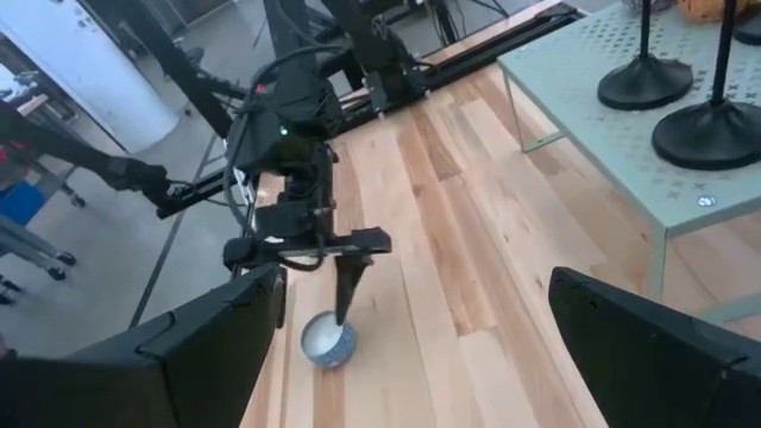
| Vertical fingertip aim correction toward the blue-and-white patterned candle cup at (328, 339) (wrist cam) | down |
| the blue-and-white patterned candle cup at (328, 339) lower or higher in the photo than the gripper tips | lower |
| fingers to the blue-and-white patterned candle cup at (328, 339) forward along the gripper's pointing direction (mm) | 267 |
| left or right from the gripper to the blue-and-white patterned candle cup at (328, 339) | left |
